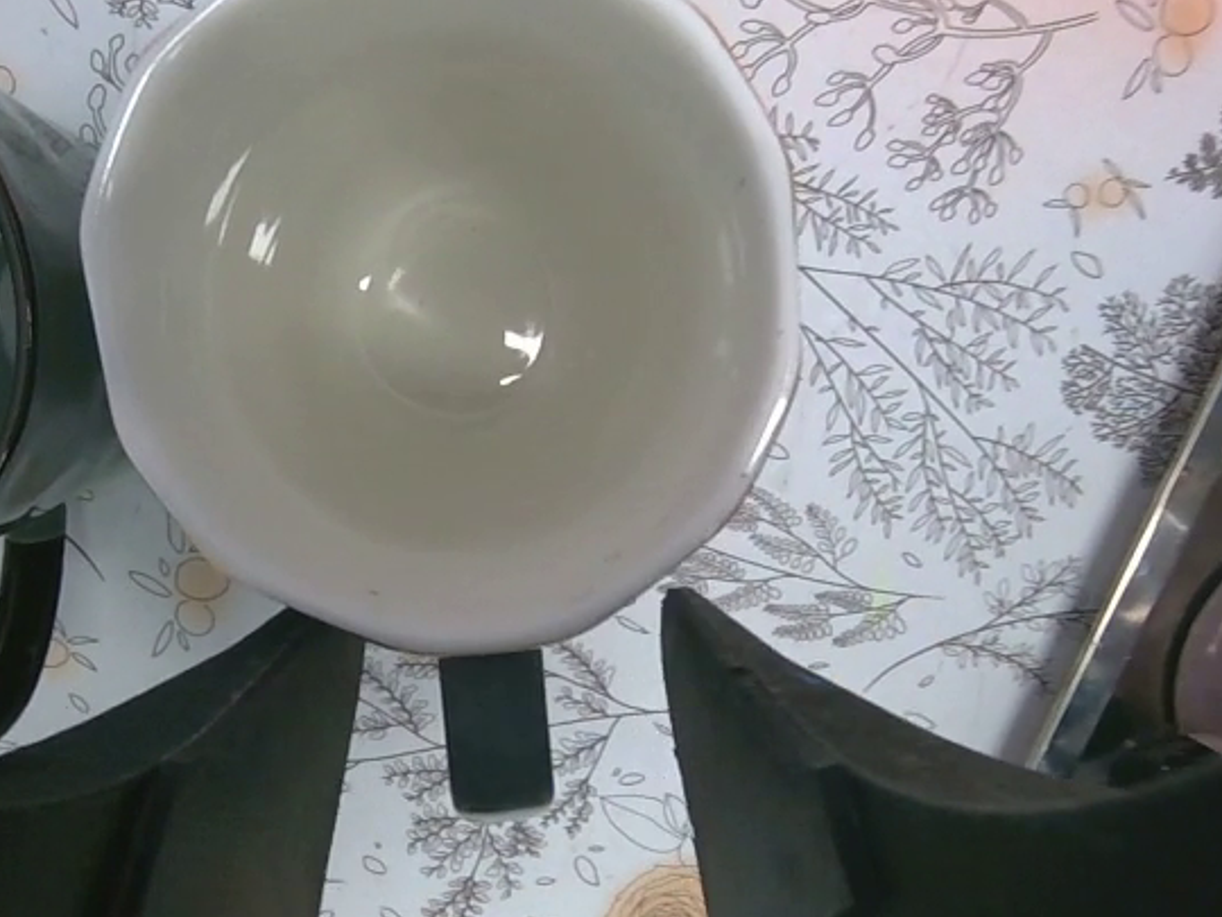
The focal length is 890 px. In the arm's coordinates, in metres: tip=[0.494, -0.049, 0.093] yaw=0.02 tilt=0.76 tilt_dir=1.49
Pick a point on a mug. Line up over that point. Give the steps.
Mug: at (442, 252)
Spot straight below the gripper: (510, 604)
Gap right in the picture ≈ -0.011 m
Gap up in the picture ≈ 0.054 m
Picture right, in the arm's axes = (cos(yaw), sin(yaw)) = (cos(0.02), sin(0.02)) = (1.000, 0.020)
Picture up, in the arm's axes = (-sin(yaw), cos(yaw)) = (-0.020, 1.000)
Move = gap right × picture right + gap up × picture up = -0.011 × (1.000, 0.020) + 0.054 × (-0.020, 1.000) = (-0.012, 0.054) m
New position = tip + move = (0.494, -0.049) + (-0.012, 0.054) = (0.482, 0.005) m
Length of the move = √((-0.012)² + 0.054²) = 0.055 m
Lined up to begin with (within 0.02 m)? 0.055 ≥ 0.02, so no
